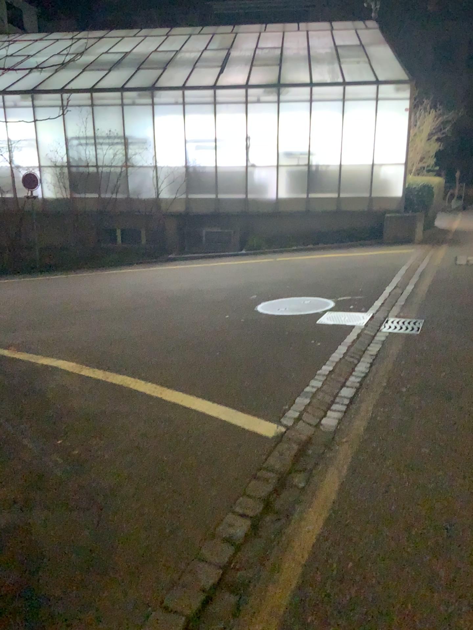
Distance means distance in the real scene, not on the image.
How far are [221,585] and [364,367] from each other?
102 inches

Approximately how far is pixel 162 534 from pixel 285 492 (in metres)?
0.65

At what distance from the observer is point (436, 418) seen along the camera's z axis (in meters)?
3.33

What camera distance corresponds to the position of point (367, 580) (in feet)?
6.56

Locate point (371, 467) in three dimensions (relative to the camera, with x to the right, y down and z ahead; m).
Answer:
(0.73, 0.85, 2.79)

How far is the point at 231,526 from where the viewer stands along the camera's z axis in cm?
233

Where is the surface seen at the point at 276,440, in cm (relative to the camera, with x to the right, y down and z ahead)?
(24, 78, 308)

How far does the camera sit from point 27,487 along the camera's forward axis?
258 cm

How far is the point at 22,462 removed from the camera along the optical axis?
2824 mm

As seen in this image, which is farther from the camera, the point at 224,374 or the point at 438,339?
the point at 438,339

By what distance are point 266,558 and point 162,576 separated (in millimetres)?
422

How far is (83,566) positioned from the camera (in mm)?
2076

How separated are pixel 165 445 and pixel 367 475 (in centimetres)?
113

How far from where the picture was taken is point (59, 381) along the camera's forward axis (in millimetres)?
4141

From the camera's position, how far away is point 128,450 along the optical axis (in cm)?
295

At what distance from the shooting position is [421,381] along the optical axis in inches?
156

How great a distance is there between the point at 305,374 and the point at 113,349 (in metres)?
1.86

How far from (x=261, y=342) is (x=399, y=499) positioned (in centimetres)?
255

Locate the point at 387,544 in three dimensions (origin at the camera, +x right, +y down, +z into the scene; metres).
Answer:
(0.63, 0.99, 2.20)
